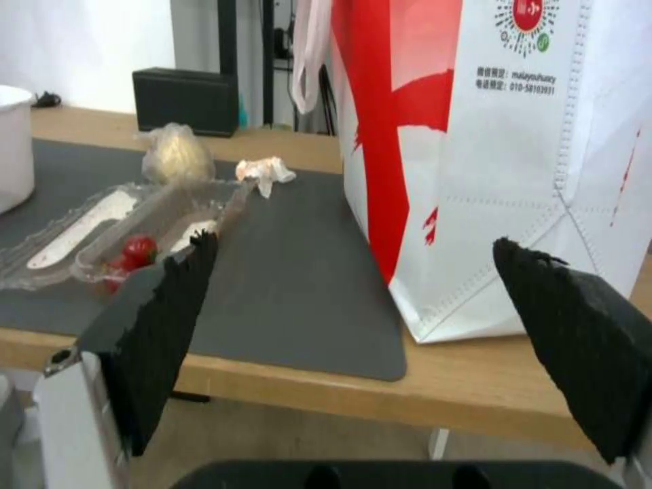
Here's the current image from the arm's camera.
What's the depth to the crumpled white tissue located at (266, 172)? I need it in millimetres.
It's about 521 millimetres away.
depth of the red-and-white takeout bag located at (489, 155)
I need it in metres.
About 0.240 metres from the camera.
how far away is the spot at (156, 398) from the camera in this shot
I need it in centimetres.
Somewhere near 8.8 centimetres.
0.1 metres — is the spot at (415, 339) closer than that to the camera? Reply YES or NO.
NO
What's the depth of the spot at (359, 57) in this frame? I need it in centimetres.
Roughly 27.6 centimetres.
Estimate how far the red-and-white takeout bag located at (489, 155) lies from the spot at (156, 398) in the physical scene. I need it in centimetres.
My estimate is 23.7 centimetres.
